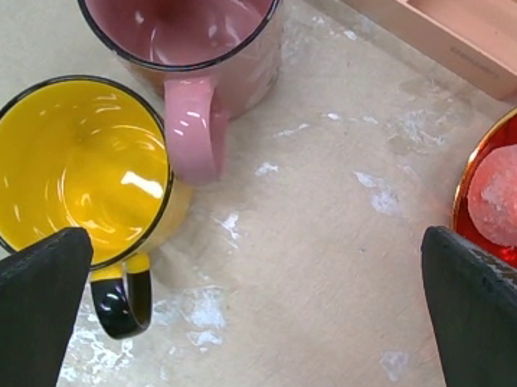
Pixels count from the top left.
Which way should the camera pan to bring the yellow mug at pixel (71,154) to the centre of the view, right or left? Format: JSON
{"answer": "left"}
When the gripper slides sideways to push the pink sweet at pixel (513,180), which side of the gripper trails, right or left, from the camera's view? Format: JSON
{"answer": "left"}
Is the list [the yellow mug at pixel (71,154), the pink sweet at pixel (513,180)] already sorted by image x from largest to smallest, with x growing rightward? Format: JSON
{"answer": "no"}
